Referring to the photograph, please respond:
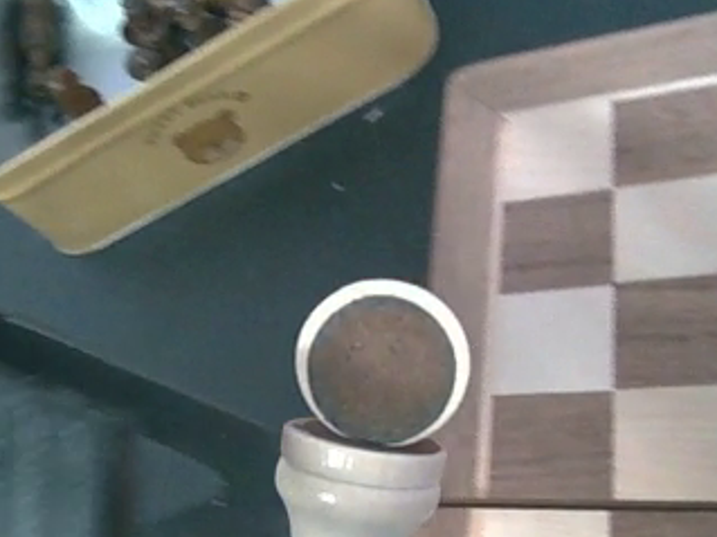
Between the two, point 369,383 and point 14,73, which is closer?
point 369,383

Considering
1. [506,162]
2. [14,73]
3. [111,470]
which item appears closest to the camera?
[111,470]

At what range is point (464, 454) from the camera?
22.9cm

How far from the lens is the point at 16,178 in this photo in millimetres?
324

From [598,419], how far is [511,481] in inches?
1.05

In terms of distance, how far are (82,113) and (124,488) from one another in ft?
1.071

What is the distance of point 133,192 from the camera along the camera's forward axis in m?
0.343

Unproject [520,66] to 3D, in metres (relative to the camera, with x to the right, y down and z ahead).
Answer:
(0.050, -0.063, 0.286)

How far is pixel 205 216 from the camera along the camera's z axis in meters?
0.346

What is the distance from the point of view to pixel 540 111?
10.79 inches

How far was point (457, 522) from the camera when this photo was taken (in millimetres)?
221

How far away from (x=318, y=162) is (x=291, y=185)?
0.043 ft

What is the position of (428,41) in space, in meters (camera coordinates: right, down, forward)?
(0.025, -0.083, 0.334)

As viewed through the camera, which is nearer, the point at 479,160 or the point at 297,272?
the point at 479,160

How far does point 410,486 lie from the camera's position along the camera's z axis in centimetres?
8.3

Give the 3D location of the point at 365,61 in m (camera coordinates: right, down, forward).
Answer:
(0.002, -0.073, 0.323)

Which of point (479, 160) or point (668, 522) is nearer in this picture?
point (668, 522)

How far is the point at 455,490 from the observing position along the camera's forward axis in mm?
226

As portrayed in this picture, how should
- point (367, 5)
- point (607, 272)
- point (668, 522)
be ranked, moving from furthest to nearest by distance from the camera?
point (367, 5)
point (607, 272)
point (668, 522)

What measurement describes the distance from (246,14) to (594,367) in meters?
0.216

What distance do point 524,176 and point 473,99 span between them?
3.7 centimetres

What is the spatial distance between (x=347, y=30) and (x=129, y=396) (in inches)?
7.50

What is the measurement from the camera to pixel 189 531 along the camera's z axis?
148mm
